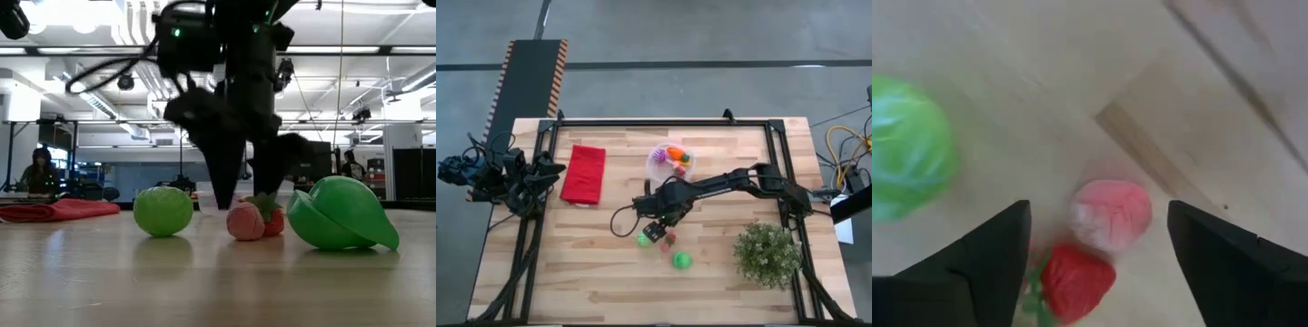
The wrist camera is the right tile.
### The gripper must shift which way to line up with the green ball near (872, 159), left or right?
The green ball near (872, 159) is positioned to the gripper's left.

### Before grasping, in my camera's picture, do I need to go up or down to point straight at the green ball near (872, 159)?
From the wrist cam's viewpoint, getting the tool on the green ball near (872, 159) means going up.

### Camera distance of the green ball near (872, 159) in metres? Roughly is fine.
From the lens, the green ball near (872, 159) is about 0.09 m away.

